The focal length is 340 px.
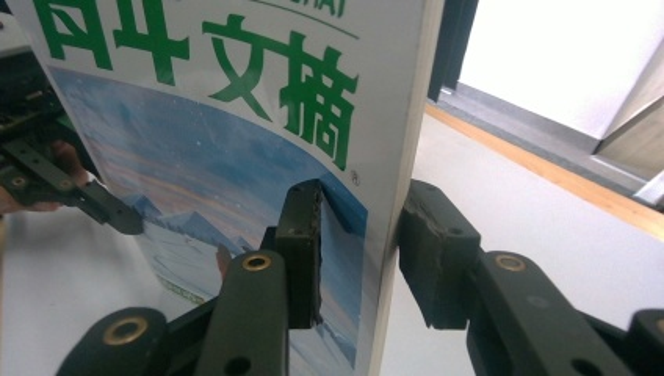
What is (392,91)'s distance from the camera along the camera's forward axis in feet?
0.243

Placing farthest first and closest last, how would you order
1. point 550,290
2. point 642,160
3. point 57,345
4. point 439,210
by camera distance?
1. point 642,160
2. point 57,345
3. point 439,210
4. point 550,290

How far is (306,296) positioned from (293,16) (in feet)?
0.213

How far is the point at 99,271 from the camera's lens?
284mm

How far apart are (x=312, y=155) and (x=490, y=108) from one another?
197.9cm

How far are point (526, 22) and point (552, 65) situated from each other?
0.725 ft

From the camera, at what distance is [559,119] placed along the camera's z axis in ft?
5.203

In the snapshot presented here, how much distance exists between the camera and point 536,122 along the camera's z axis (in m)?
1.655

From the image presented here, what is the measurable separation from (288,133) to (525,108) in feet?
6.281

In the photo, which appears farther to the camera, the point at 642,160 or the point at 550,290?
the point at 642,160

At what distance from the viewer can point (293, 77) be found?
87 millimetres

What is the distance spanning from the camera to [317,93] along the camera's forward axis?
85mm

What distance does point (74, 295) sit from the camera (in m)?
0.267

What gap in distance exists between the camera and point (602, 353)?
48 mm

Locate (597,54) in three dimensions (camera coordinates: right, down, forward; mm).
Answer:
(1078, -540, 1368)

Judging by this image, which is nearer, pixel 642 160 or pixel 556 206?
pixel 556 206

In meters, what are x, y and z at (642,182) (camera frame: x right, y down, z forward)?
(1.270, -0.019, 1.378)

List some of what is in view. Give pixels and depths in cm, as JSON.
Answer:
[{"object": "book", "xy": [234, 118], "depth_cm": 11.2}]
